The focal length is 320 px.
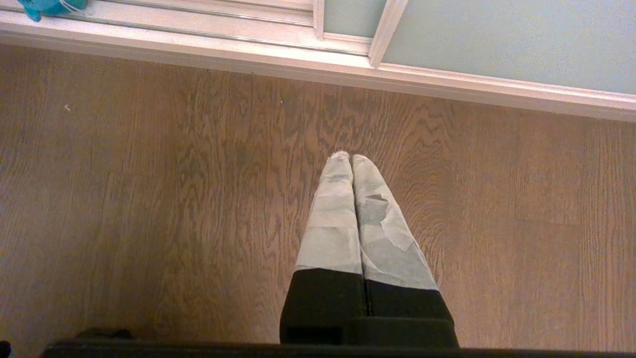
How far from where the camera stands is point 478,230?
638mm

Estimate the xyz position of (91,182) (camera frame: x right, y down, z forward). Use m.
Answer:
(-0.438, 0.002, 0.602)

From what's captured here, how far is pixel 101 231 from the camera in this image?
0.595 m

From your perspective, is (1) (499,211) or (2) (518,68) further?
(1) (499,211)

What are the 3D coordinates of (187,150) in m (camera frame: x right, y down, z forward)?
(-0.257, -0.059, 0.614)

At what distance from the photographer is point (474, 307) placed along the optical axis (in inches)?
24.84

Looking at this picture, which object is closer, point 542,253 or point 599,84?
point 599,84

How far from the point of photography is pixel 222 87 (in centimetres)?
62.6

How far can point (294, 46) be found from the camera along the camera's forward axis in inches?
22.22

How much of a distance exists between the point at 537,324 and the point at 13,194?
3.462 feet

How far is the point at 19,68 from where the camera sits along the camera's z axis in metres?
0.612

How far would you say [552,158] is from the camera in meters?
0.654

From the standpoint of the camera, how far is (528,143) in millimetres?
651

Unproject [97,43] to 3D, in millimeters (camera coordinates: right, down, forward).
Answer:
(-415, -256, 585)

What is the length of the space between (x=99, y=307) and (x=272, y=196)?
0.379 metres

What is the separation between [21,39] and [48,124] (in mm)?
166

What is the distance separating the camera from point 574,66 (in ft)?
1.620

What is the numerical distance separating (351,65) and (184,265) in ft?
1.576

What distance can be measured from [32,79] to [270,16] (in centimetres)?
48.3

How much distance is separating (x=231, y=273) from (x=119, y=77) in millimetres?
440
